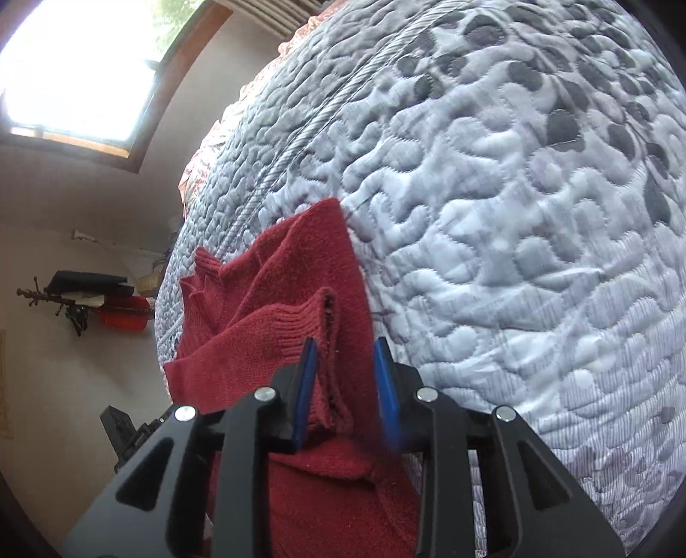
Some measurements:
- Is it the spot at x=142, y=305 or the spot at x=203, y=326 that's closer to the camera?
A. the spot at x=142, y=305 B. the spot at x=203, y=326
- B.
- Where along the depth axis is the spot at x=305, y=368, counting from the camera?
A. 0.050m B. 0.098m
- B.
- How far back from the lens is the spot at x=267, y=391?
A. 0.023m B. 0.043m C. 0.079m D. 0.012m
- C.
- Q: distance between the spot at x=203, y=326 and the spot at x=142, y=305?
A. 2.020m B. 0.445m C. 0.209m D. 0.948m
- A.
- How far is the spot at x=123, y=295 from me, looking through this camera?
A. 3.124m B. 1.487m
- B.
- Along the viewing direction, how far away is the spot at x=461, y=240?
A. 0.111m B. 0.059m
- A.
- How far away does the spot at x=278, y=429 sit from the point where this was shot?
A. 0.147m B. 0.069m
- B.
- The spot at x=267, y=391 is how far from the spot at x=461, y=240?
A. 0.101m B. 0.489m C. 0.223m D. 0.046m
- A.
